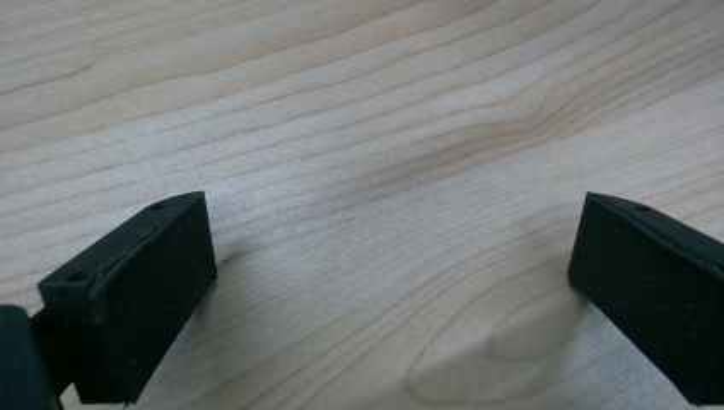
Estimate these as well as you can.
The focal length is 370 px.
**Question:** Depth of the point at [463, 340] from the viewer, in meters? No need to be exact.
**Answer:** Its depth is about 0.09 m.

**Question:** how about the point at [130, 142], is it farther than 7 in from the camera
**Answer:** no

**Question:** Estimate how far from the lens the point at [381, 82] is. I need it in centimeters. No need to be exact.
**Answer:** Looks like 12 cm.

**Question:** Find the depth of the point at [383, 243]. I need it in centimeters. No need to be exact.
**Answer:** Somewhere near 10 cm.

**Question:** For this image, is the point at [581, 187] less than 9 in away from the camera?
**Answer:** yes

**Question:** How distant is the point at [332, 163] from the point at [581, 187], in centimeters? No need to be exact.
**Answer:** Looks like 7 cm.

